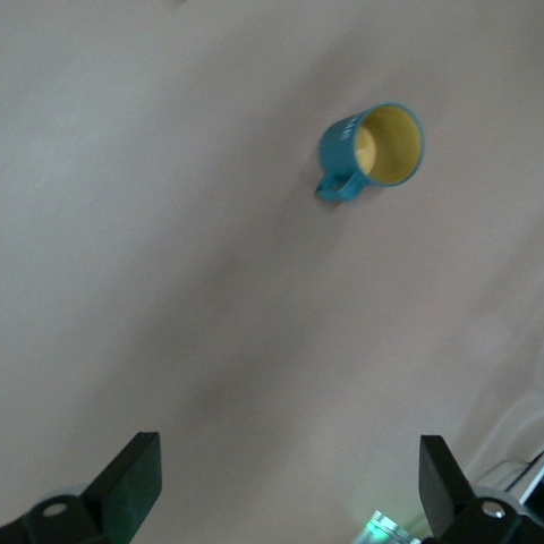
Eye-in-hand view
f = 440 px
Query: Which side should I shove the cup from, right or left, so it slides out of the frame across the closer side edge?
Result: left
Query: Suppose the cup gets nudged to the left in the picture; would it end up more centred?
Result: yes
